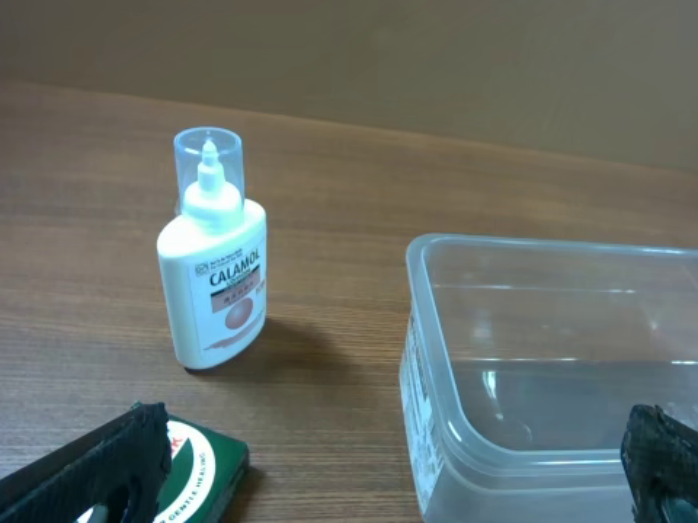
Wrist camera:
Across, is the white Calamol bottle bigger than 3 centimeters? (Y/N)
Y
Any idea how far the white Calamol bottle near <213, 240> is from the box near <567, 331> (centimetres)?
21.7
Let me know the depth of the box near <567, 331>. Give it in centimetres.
30.0
